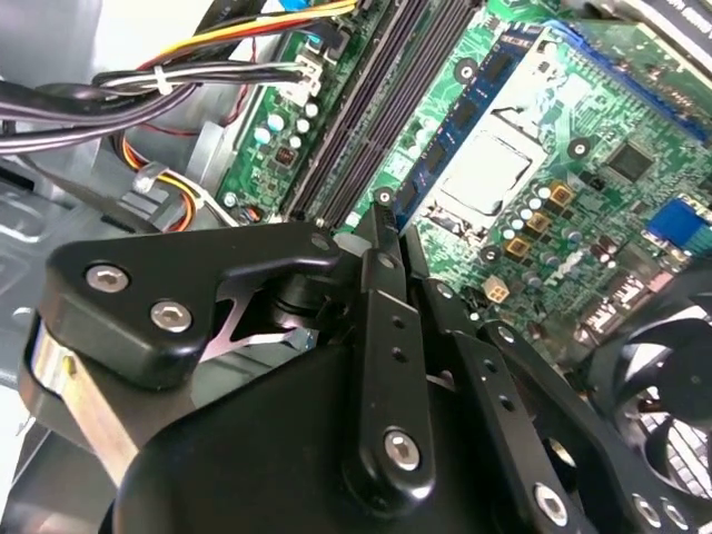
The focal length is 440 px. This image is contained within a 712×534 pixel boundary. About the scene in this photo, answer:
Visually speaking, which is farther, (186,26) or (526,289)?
(526,289)

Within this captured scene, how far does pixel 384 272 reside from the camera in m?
0.119

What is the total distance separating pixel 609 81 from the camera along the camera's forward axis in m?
0.214

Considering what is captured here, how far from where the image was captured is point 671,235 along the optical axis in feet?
0.818

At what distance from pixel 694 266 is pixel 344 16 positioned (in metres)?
0.200

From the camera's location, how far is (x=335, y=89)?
21.1 centimetres

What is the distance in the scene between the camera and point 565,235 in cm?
25.6

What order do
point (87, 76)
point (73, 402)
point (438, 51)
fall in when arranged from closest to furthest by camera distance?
1. point (73, 402)
2. point (438, 51)
3. point (87, 76)

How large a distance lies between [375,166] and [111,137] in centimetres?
12.5

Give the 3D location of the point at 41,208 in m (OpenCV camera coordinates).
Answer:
(-0.171, -0.030, 0.238)

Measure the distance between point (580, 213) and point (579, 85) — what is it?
71mm

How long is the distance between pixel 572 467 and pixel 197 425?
81 millimetres

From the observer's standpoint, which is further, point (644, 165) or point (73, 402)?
point (644, 165)

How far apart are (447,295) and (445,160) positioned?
0.185 ft

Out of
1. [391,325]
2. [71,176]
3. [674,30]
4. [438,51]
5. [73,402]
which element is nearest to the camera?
[73,402]

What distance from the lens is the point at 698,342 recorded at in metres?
0.194

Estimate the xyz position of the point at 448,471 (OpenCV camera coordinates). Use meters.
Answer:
(0.016, 0.035, 0.074)

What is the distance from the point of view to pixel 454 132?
16.1 centimetres

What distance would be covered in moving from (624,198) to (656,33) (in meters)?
0.124

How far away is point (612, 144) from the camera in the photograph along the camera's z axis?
23.0 centimetres

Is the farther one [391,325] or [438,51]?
[438,51]

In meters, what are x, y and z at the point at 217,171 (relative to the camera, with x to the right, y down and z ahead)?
(-0.075, -0.050, 0.242)

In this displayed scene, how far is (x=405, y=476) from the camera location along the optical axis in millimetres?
61
